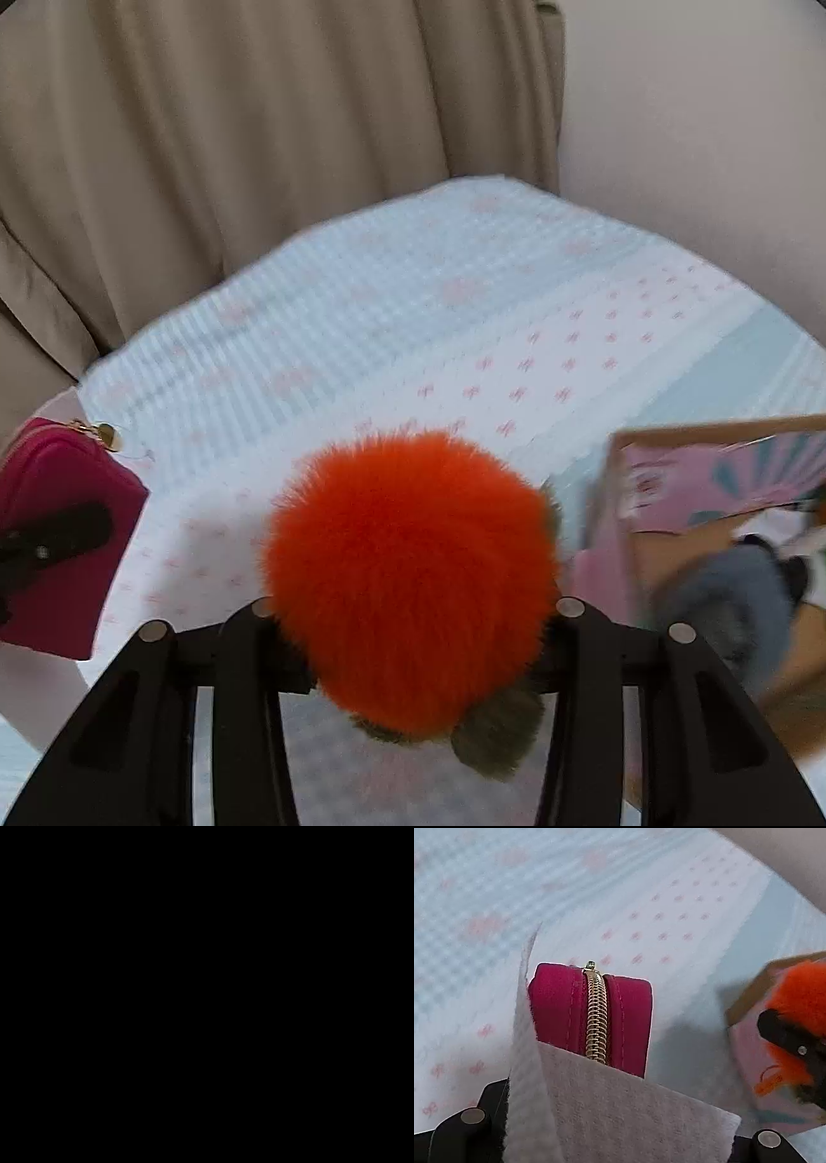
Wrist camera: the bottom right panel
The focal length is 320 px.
Tell me the distance from the viewpoint to the spot at pixel x=653, y=1057.
(1) 323 millimeters
(2) 160 millimeters
1
Tell me the distance from the viewpoint to the spot at pixel x=655, y=930.
(1) 807 millimeters
(2) 416 millimeters
(3) 214 millimeters
(4) 1566 millimeters
2
Tell me the distance from the viewpoint to the magenta zip pouch near x=592, y=1017.
(1) 101 millimeters
(2) 25 millimeters
(3) 64 millimeters
(4) 40 millimeters
1
Tell me the distance from the viewpoint to the spot at pixel x=823, y=1103.
(1) 124 millimeters
(2) 29 millimeters
(3) 60 millimeters
(4) 14 millimeters
1
Tell me the distance from the viewpoint to the pompom near x=820, y=1013.
(1) 155 millimeters
(2) 81 millimeters
1
Tell me the distance from the viewpoint to the spot at pixel x=629, y=927.
(1) 888 millimeters
(2) 602 millimeters
(3) 407 millimeters
(4) 1312 millimeters
3
The spot at pixel x=806, y=927 closer than 270 millimeters to the lens?
(1) No
(2) Yes
1
Which sits in front relative to the camera, the spot at pixel x=738, y=1157 or the spot at pixel x=584, y=1048?
(1) the spot at pixel x=738, y=1157
(2) the spot at pixel x=584, y=1048
1
